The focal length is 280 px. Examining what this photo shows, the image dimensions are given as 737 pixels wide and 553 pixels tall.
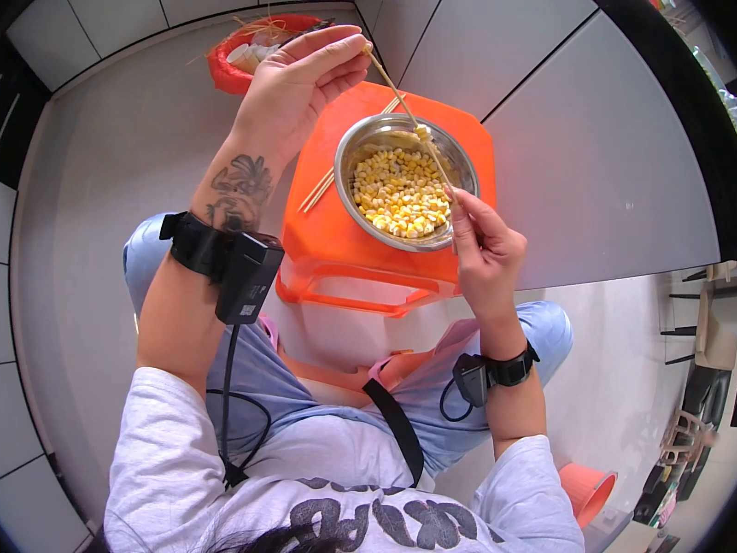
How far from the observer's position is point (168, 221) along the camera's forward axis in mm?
173

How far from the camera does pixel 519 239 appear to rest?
0.741ft

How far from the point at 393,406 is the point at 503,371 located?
212mm

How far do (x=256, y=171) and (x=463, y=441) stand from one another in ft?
1.438

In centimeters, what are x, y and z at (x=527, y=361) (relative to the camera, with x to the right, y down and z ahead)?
(18.3, 9.5, 27.6)

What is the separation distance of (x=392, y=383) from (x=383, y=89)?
58.1 centimetres

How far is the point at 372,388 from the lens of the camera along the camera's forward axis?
50.4cm

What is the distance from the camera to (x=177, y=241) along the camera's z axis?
6.92 inches

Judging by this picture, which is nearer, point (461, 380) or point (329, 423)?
point (461, 380)

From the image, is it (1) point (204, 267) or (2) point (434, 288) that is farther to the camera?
(2) point (434, 288)

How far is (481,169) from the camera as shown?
387 mm

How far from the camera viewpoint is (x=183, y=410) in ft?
0.542

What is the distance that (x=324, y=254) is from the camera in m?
0.329

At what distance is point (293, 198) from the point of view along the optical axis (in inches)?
12.95

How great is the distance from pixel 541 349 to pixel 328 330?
571mm

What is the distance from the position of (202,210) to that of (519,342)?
1.049 ft

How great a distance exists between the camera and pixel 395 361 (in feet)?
2.182

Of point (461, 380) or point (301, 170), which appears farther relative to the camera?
point (301, 170)

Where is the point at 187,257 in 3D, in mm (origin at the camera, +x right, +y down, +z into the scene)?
(-130, -14, 173)

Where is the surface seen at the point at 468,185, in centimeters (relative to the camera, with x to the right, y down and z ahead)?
(12.5, -11.2, 32.4)

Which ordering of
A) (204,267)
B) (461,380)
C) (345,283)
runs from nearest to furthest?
(204,267) < (461,380) < (345,283)

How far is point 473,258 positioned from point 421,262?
11.0 centimetres

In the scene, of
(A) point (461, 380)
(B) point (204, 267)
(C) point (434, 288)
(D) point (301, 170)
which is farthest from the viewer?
(C) point (434, 288)
